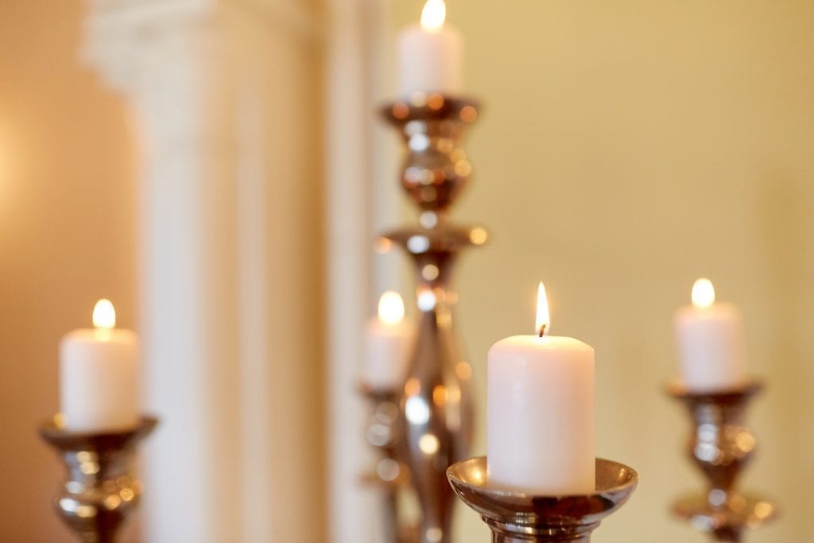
Question: Tell me the actual length of the candle near (x=541, y=412). [centimetres] No need to be exact. Return JSON.
Answer: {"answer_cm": 10}

Question: I'm curious how wide the candle near (x=541, y=412) is. [centimetres] No need to be exact. Return JSON.
Answer: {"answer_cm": 5}

Question: Tell me the distance from the camera to the candle near (x=541, y=412). [centimetres] No need to be exact. Return JSON.
Answer: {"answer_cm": 50}

